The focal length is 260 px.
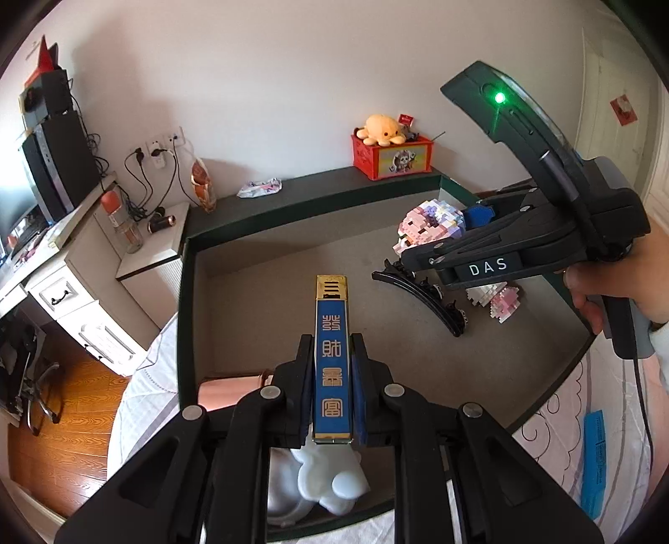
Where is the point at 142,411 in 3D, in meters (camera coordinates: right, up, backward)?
(-0.154, -0.112, -0.149)

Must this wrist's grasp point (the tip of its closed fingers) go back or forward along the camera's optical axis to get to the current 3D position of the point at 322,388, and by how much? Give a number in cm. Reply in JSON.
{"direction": "back", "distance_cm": 4.2}

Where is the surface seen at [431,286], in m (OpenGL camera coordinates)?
(0.087, -0.009, -0.205)

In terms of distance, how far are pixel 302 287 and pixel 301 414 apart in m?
0.161

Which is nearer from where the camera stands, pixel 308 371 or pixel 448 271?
pixel 308 371

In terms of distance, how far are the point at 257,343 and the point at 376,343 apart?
9.1cm

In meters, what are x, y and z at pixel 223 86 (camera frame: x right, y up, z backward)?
(-0.418, 0.747, -0.754)

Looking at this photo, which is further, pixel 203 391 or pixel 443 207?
pixel 443 207

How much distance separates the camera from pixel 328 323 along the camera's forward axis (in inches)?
4.29

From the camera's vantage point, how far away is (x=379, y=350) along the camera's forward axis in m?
0.180

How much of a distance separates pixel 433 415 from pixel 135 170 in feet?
4.082

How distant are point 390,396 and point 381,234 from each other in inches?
8.63

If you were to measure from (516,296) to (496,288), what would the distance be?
0.93 inches

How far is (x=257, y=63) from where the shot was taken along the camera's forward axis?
0.735 metres

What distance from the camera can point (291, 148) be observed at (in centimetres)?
104.0

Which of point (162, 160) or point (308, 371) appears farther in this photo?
point (162, 160)

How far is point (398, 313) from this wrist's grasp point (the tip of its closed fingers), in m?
0.090

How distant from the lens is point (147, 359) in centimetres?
18.5

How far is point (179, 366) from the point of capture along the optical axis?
0.124 m

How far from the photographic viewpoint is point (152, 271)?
77.4 centimetres

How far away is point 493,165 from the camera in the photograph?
1.447 meters

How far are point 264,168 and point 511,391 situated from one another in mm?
1160

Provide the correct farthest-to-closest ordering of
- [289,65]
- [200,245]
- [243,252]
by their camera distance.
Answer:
[289,65]
[243,252]
[200,245]

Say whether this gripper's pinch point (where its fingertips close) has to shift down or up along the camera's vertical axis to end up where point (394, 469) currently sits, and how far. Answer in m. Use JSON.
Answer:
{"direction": "down", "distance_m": 0.081}

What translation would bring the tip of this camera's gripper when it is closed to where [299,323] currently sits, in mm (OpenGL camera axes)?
(-23, -4, -72)

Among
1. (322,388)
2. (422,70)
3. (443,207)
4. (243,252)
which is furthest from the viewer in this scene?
(422,70)

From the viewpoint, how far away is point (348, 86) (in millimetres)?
912
